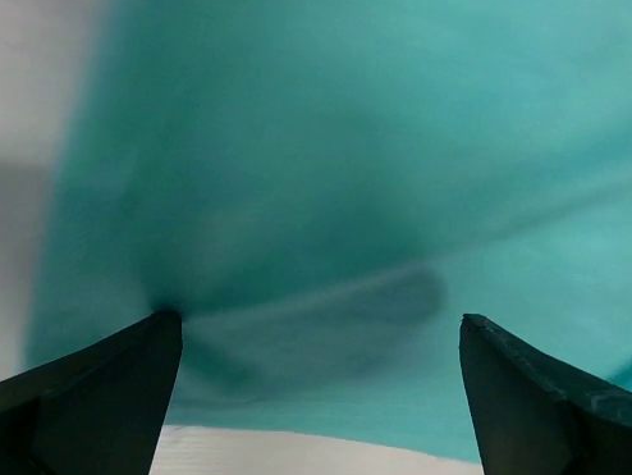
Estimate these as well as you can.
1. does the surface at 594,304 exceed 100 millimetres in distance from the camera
yes
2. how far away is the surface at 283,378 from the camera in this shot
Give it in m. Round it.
Looks like 0.17 metres.
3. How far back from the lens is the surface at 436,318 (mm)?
Depth: 166 millimetres.
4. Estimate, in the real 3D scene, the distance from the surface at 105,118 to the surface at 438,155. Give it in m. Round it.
About 0.08 metres, straight-line.
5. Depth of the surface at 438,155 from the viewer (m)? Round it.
About 0.13 metres.
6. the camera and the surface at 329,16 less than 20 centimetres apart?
yes
